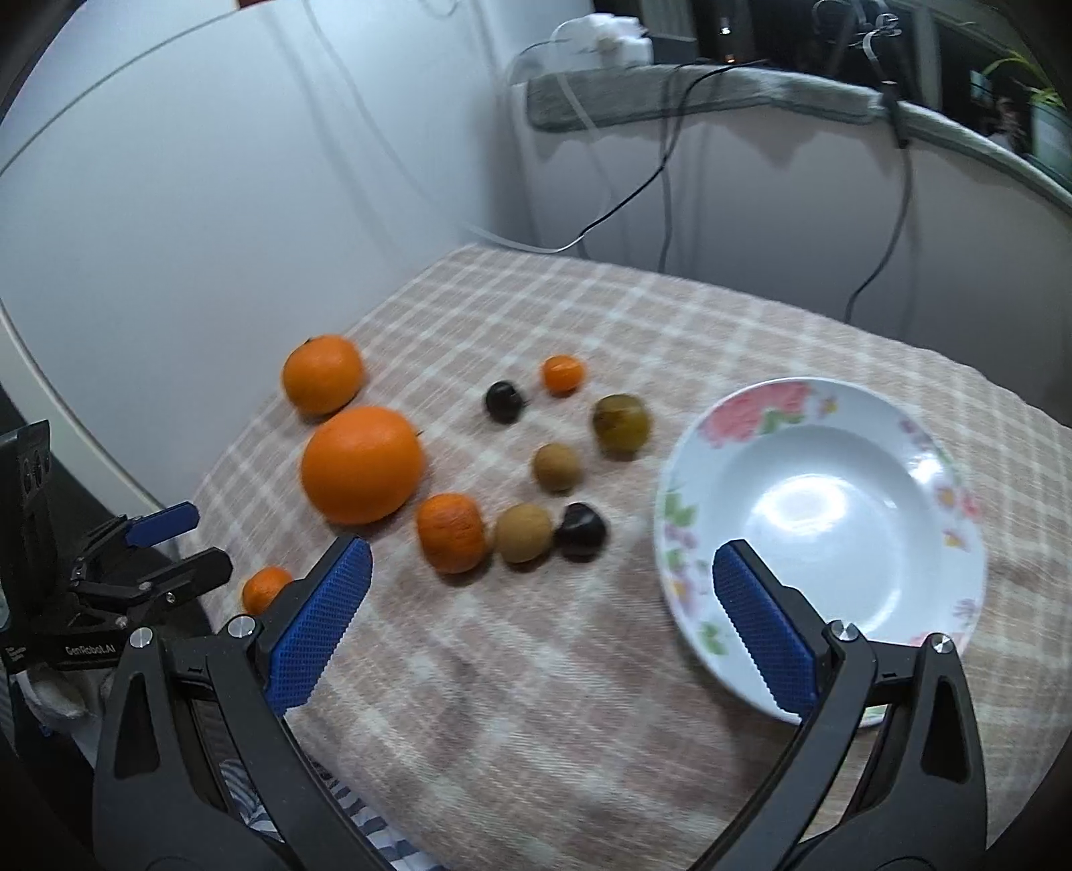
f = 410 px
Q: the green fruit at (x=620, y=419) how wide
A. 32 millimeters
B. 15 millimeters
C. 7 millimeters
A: A
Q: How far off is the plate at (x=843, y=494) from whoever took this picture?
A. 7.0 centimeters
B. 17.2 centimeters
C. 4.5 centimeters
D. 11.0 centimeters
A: B
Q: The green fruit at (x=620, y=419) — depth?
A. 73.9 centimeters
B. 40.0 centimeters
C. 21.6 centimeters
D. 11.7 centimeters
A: C
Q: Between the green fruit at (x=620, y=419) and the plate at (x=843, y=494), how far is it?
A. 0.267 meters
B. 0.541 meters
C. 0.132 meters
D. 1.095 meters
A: C
